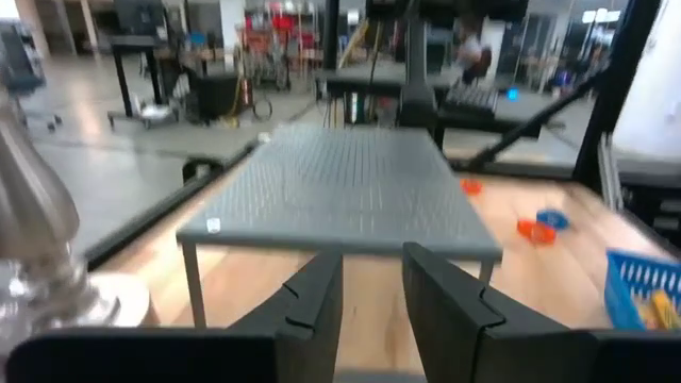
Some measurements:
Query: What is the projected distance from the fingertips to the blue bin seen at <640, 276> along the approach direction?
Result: 21.4 centimetres
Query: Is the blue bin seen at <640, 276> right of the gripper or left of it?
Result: Right
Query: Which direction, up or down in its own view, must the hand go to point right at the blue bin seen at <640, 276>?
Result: Down
